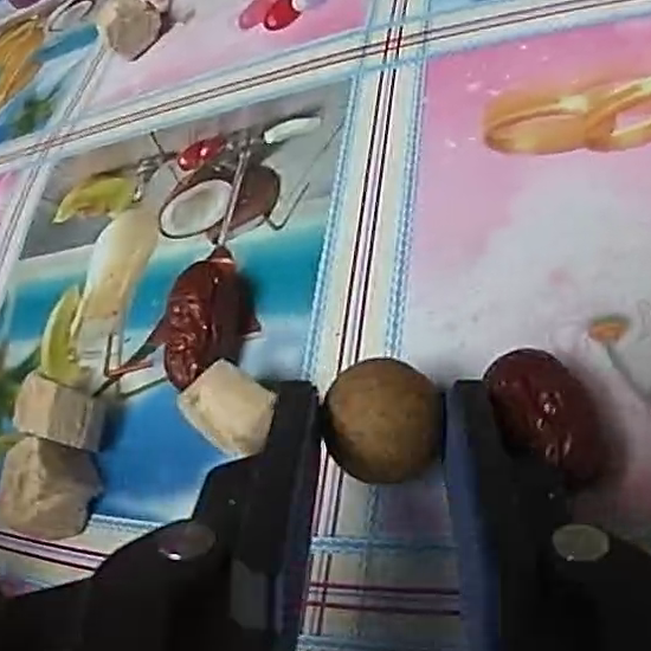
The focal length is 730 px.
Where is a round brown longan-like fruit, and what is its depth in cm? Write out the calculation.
Pixel: (381, 419)
Endpoints: (383, 358), (383, 484)
Apparent size = 484 - 358 = 126 px
Real size ≈ 2.1 cm
Depth = focal length · real size / apparent size = 730 · 2.1 / 126 = 12.2 cm
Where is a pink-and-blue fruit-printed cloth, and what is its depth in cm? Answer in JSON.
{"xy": [624, 211], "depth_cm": 14.6}
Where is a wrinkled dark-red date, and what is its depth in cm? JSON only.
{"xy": [548, 419], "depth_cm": 11.6}
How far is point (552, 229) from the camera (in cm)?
15.1
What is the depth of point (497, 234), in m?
0.15
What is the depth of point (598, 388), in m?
0.13
